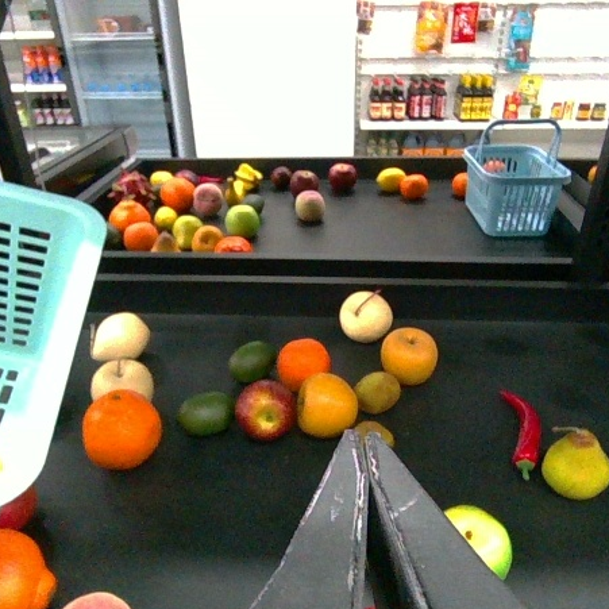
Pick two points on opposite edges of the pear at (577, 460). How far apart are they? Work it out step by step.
Actual span ~ 8.4 cm
Endpoints: (577, 427), (577, 500)
Span in pixels = 500 - 427 = 73 px
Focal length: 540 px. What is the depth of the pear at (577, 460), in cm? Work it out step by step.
Depth = focal length * actual span / span in pixels = 540 * 8.4 / 73 = 62.1 cm
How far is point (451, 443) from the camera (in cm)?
71.6
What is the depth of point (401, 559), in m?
0.072
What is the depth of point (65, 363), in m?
0.365
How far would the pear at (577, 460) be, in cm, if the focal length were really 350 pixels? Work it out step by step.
Depth = focal length * actual span / span in pixels = 350 * 8.4 / 73 = 40.3 cm
